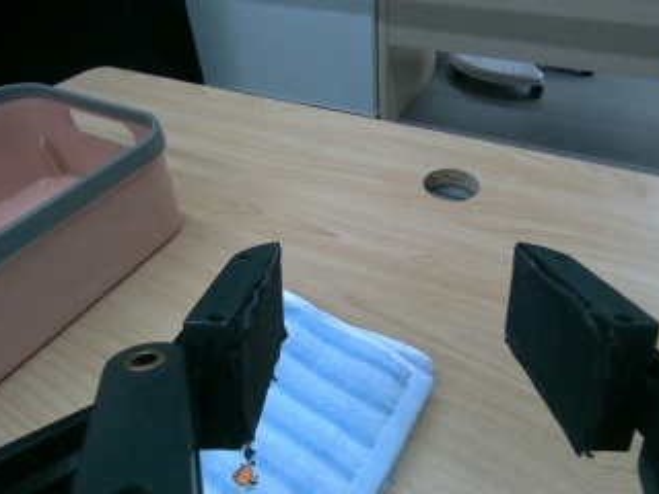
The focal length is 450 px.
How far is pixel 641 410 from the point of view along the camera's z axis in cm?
6.6

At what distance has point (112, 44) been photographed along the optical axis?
5.025ft

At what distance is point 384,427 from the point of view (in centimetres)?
22.0

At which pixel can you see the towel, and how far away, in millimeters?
[334, 396], 237 millimeters

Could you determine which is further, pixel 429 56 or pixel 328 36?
pixel 429 56

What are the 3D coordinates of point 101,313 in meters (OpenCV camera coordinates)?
(-0.155, 0.046, 0.315)

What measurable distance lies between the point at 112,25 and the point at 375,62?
2.860 feet

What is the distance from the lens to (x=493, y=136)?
4.975ft

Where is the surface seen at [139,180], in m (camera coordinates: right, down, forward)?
(-0.129, -0.046, 0.313)

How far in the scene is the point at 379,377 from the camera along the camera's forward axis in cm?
23.6

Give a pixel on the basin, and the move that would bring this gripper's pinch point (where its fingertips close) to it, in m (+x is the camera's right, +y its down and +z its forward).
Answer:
(46,237), offset (-0.178, -0.012, 0.155)

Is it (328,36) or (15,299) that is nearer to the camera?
(15,299)

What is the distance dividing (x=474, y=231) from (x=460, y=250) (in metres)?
0.03

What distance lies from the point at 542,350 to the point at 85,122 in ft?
1.59

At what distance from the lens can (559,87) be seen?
174.1 centimetres

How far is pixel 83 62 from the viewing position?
4.958 ft

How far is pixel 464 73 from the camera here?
177.3 cm

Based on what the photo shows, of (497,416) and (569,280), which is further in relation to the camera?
(497,416)
